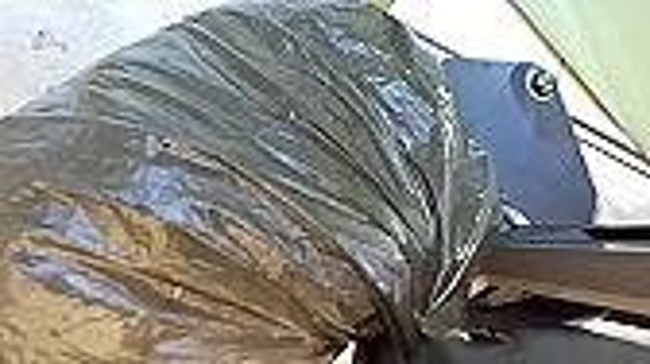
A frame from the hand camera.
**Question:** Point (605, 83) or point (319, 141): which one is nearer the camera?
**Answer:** point (319, 141)

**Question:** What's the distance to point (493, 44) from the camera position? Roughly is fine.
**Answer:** It's roughly 0.94 m from the lens.

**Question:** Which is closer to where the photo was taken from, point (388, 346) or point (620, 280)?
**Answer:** Point (388, 346), it seems.

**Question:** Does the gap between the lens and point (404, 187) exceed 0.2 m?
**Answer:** No.

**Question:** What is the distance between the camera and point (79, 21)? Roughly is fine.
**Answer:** It's about 0.71 m away.

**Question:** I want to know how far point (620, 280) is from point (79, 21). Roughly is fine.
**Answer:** Roughly 0.92 m in a straight line.

